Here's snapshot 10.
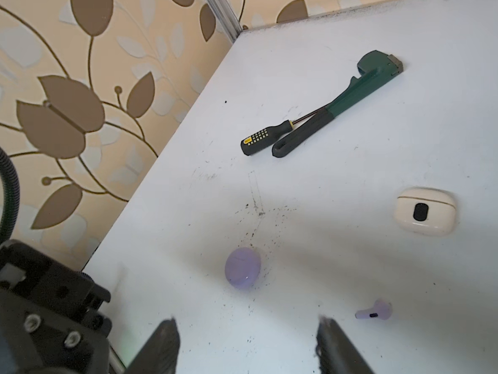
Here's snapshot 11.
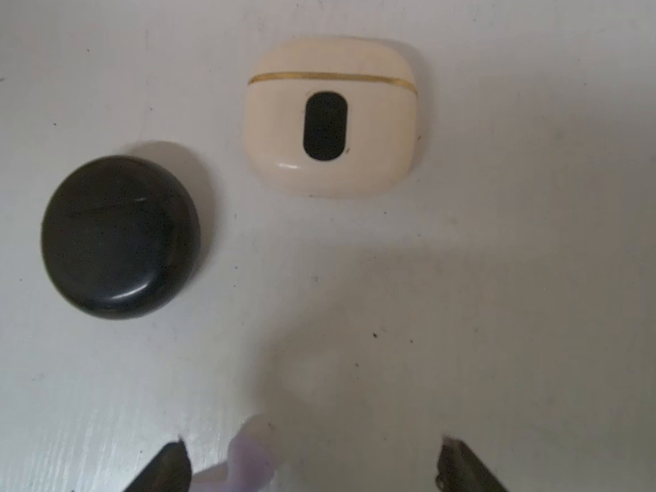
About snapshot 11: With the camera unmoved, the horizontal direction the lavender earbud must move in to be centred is right.
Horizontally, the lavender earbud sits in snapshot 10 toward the right.
